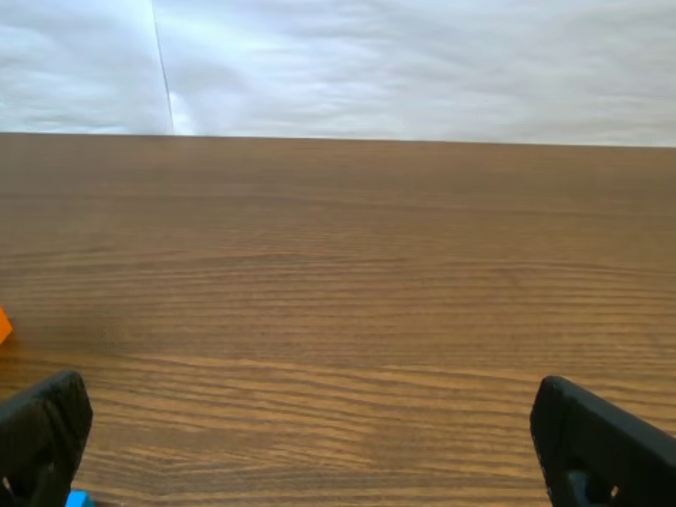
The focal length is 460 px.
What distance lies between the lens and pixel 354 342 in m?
0.329

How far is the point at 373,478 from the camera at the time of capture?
9.79 inches

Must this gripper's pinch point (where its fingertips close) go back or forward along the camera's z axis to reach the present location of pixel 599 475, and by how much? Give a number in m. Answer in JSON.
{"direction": "back", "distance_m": 0.018}

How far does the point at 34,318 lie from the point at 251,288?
0.544 feet

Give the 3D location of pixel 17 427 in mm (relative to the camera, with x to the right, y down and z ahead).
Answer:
(-54, 29, 73)

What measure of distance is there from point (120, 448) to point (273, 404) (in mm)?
91

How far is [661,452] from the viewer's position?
72 mm

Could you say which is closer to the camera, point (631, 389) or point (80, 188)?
point (631, 389)

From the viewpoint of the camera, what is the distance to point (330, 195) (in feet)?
1.638

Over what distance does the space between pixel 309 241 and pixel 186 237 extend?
117 mm

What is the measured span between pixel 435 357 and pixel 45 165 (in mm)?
510

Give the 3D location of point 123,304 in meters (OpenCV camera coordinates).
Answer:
(-0.169, 0.040, 0.351)

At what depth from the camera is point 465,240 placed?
1.440 ft

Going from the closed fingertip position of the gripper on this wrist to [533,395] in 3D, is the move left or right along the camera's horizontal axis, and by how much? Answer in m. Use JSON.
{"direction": "right", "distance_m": 0.129}

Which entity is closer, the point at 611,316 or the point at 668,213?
the point at 611,316

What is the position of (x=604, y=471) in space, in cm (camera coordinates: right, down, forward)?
(4.4, 3.6, 7.9)

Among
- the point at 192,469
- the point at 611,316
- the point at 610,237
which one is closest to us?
the point at 192,469

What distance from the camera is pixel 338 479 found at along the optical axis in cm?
24.7

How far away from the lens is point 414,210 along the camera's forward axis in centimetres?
47.9

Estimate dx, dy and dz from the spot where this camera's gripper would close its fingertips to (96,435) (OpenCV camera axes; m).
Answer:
(-0.135, 0.075, 0.160)

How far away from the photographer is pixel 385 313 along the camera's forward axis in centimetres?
35.4

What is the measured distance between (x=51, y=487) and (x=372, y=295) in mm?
300

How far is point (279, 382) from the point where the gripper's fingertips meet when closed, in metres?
0.207

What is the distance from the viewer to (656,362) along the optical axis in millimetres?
325

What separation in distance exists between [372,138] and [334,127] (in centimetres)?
5.4

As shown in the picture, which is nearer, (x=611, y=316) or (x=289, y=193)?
(x=611, y=316)

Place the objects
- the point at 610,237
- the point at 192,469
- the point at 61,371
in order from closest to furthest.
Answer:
the point at 192,469, the point at 61,371, the point at 610,237
